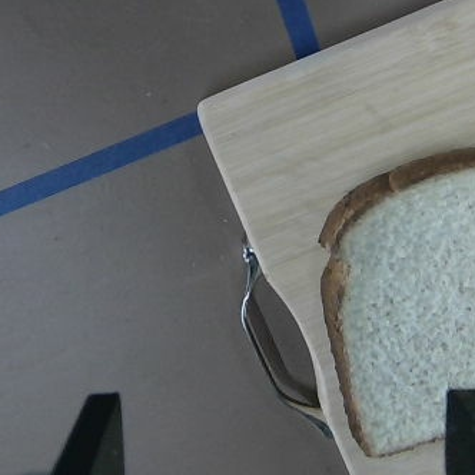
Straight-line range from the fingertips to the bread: 5 inches.
